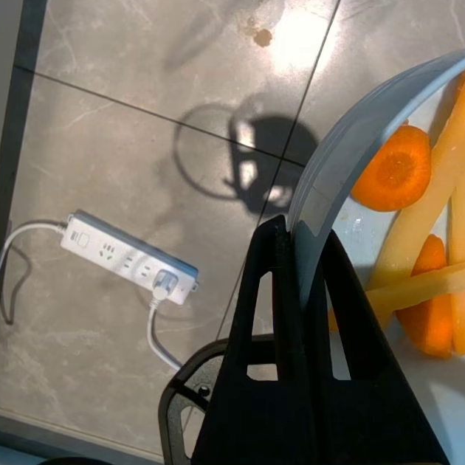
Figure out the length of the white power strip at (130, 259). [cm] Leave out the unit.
21
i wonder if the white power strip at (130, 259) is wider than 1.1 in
yes
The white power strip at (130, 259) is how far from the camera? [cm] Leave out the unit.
74
